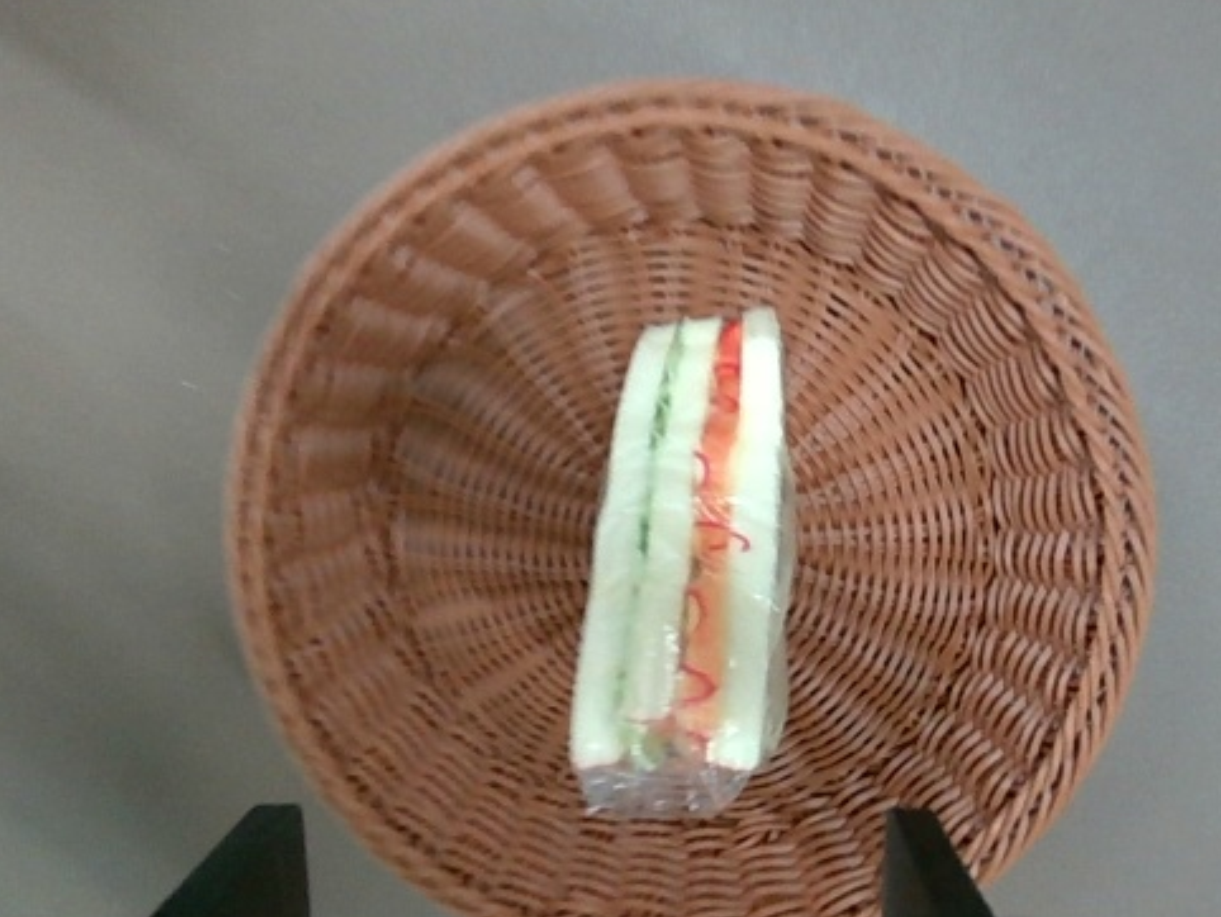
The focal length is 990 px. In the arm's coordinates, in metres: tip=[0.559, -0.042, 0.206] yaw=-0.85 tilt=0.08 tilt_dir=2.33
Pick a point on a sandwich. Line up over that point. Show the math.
Sandwich: pixel (690, 571)
Where the gripper would land: (653, 658)
Error right in the image ≈ 0.009 m
Error up in the image ≈ 0.019 m
Image right, in the arm's axes = (cos(yaw), sin(yaw)) = (cos(-0.85), sin(-0.85)) = (0.660, -0.751)
Image up, in the arm's axes = (-sin(yaw), cos(yaw)) = (0.751, 0.660)
Move = error right × image right + error up × image up = 0.009 × (0.660, -0.751) + 0.019 × (0.751, 0.660) = (0.020, 0.006) m
Target = tip + move = (0.559, -0.042) + (0.020, 0.006) = (0.579, -0.036) m
Length of the move = √(0.020² + 0.006²) = 0.021 m
Lined up before the move (within 0.02 m)? 0.021 ≥ 0.02, so no
